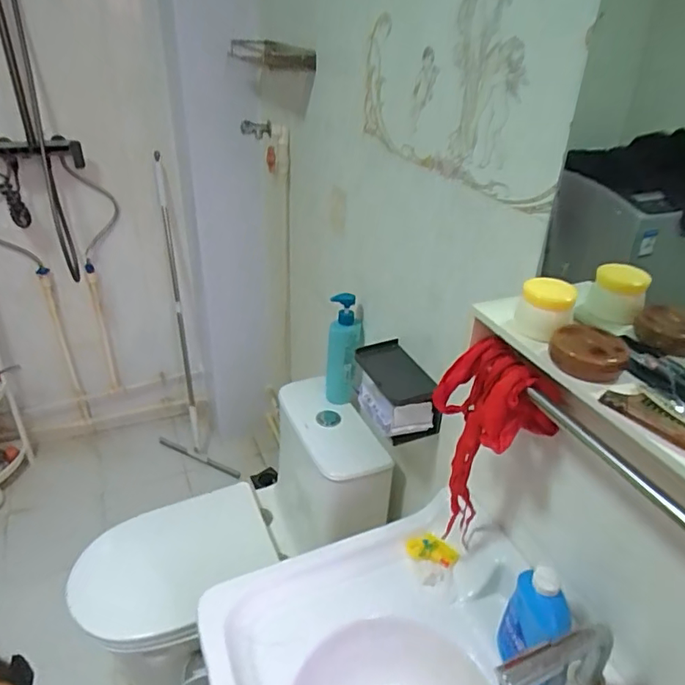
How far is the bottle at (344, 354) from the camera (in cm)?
123.7
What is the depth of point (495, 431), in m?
0.702
